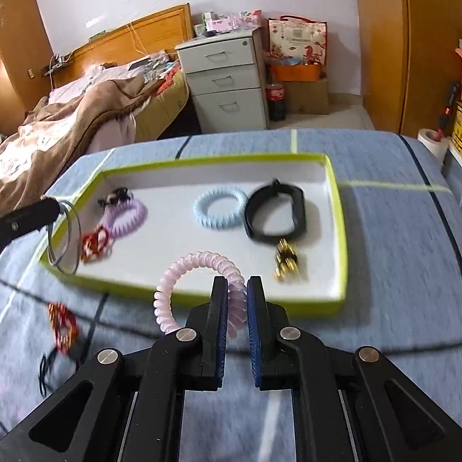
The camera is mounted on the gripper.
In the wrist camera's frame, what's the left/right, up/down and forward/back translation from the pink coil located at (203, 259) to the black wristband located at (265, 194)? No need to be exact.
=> Right 2 in / up 2 in / forward 4 in.
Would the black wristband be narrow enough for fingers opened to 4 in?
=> Yes.
